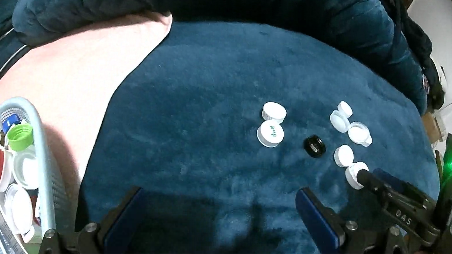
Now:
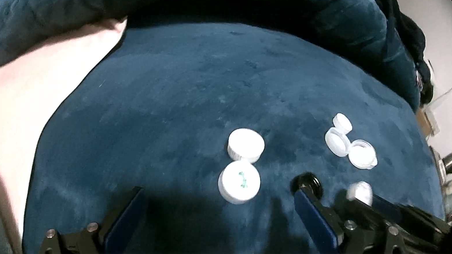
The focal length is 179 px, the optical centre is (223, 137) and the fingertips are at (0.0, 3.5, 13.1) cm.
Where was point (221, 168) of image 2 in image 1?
[258, 125]
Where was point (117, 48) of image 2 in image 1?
[167, 37]
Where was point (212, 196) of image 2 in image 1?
[253, 141]
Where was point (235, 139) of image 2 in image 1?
[267, 107]
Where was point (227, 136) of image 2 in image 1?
[261, 106]
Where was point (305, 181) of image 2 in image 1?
[312, 141]
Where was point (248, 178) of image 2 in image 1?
[276, 130]
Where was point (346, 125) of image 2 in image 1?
[347, 111]
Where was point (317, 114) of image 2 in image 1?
[324, 101]
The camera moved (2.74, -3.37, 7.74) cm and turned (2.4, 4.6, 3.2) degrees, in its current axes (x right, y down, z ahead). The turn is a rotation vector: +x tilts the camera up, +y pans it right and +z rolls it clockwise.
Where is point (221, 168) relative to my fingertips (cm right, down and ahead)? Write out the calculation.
Match in image 1: (258, 125)
Lens distortion: small
Without the rotation = (258, 125) rotated by (-2.4, -4.6, -3.2) degrees = (243, 131)
Shift in y = 131 - 168 = -37 px
Pixels from centre = 131 - 137 = -6 px
Depth = (focal length * move down - pixels from centre * move ahead) / shift = (179 * (-3.37) - (-6) * 7.74) / (-37) = (-603.23 - (-46.44)) / (-37) = -556.79 / (-37) = 15.0 cm
Right of the camera = (x - centre x) * depth / focal length = (221 - 223) * 15.0 / 179 = -0.2 cm
Down from the camera = (y - centre y) * depth / focal length = (168 - 137) * 15.0 / 179 = 2.6 cm
Offset = (right, down, depth) - fingertips = (-0.2, 2.6, 15.0) - (0.0, 3.5, 13.1) = (-0.2, -0.9, 1.9) cm
Between the fingers? no
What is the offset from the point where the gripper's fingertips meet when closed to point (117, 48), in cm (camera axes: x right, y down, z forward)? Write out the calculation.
Match in image 1: (167, 37)
Lens distortion: too large to triangulate
Estimated depth ~ 22.5 cm
Right of the camera ~ -17.0 cm
Down from the camera ~ -14.5 cm
Offset = (right, down, depth) - fingertips = (-17.0, -14.5, 22.5) - (0.0, 3.5, 13.1) = (-17.0, -18.0, 9.4) cm
Between the fingers? no
